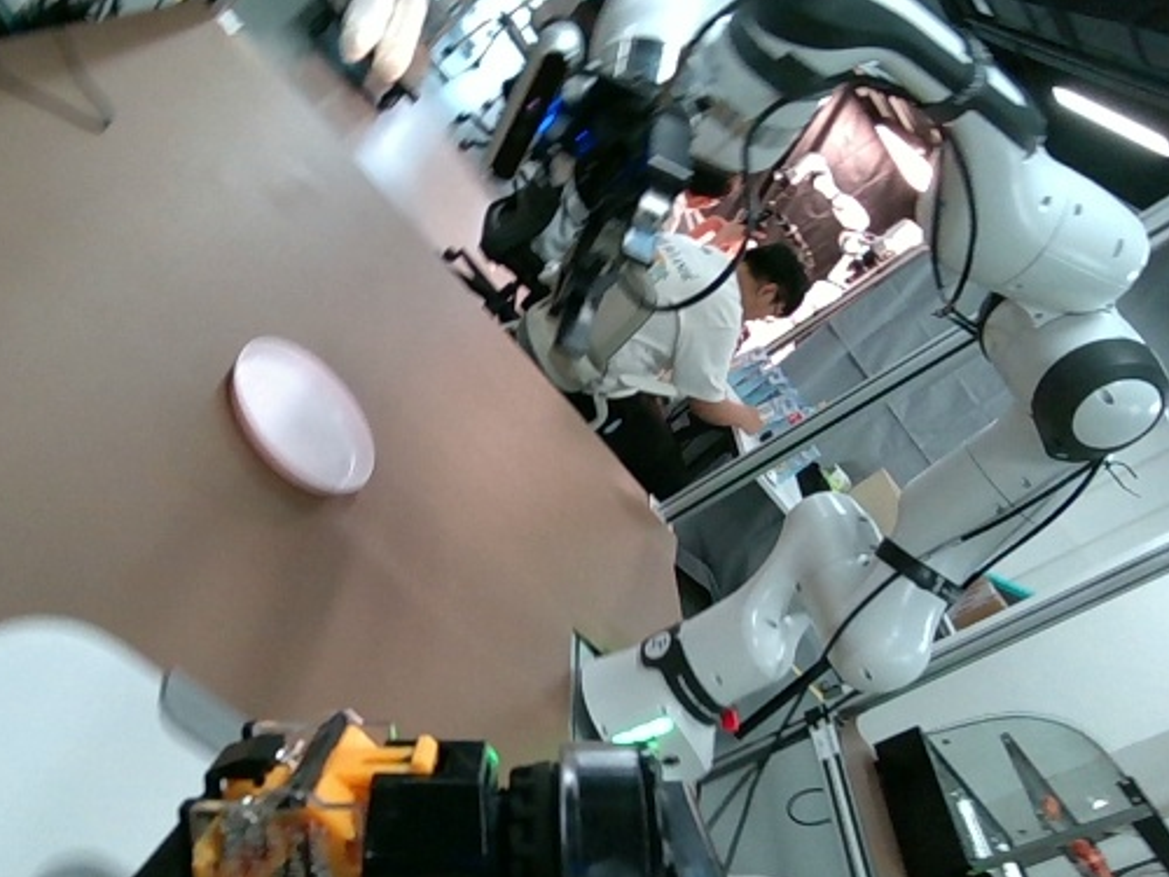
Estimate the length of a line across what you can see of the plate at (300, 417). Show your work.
Real size ≈ 18.8 cm
Opposite edges: (240, 356), (366, 482)
Size in pixels = √((366 − 240)² + (482 − 356)²) = 178 px
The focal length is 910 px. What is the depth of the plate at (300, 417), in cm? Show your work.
Distance = focal length × real size / size in pixels = 910 × 18.8 / 178 = 96.1 cm
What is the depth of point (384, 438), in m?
1.110
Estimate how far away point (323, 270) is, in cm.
123.3
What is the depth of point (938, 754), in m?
1.824
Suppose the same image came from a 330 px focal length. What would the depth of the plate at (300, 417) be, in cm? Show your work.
Distance = focal length × real size / size in pixels = 330 × 18.8 / 178 = 34.9 cm
